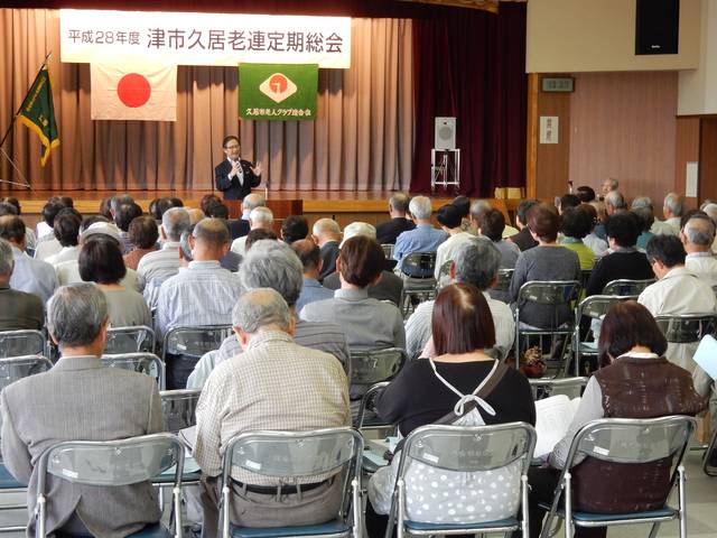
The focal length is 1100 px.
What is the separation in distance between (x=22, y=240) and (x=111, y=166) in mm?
9849

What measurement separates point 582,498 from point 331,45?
12584 millimetres

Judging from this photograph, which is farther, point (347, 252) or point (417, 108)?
point (417, 108)

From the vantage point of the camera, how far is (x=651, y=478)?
370cm

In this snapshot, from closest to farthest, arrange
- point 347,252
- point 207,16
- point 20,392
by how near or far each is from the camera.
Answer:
point 20,392
point 347,252
point 207,16

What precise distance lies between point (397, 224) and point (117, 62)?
7258 mm

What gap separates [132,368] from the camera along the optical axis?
4.32m

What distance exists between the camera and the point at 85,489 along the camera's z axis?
10.7 ft

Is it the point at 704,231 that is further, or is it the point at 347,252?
the point at 704,231

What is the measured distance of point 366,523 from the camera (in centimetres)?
393

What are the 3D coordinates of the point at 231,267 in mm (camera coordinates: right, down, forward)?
(-820, -11, 7098)

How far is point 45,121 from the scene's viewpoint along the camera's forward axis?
48.4 ft

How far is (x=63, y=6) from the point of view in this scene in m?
14.5

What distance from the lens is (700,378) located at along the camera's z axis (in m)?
5.40

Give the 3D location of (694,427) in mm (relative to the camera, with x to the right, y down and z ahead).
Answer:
(1104, 522, 3623)

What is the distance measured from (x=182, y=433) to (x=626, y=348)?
5.06 ft

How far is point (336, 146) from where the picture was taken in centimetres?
1683

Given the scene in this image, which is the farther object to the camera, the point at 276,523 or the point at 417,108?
the point at 417,108

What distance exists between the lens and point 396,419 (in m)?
3.59

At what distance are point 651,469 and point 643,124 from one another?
12.3 meters

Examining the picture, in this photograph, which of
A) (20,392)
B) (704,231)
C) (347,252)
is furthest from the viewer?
(704,231)

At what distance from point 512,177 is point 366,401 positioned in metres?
11.8

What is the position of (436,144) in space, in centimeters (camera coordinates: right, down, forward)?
(113, -181, 1599)
